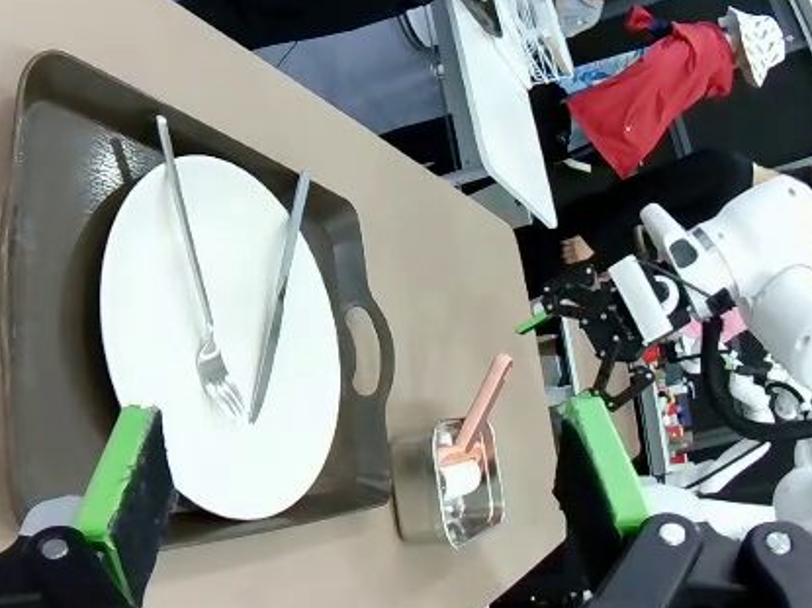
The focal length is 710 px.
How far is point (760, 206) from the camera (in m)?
0.63
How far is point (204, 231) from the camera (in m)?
0.49
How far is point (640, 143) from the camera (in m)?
2.10
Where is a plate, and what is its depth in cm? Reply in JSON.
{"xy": [151, 333], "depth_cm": 42.3}
